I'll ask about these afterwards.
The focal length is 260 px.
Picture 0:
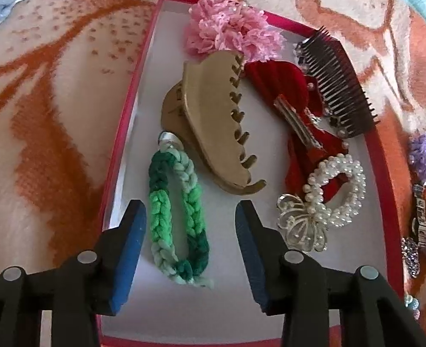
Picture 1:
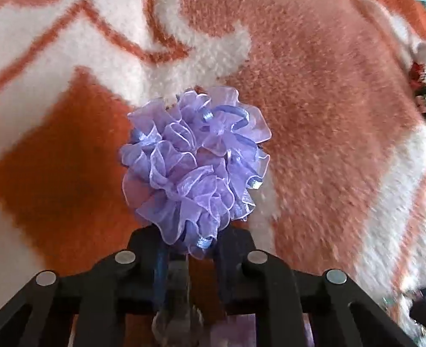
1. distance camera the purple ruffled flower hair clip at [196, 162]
It's roughly 9.8 cm from the lens.
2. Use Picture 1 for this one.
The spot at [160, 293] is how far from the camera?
Depth: 7.6 cm.
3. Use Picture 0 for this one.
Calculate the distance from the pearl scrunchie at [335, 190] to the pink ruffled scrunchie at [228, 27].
Around 16.0 cm.
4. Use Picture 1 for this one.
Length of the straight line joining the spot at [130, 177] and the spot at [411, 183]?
Just about 23.2 cm.
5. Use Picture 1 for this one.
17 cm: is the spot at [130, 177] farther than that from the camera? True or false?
False
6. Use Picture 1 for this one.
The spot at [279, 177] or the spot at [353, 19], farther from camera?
Probably the spot at [353, 19].
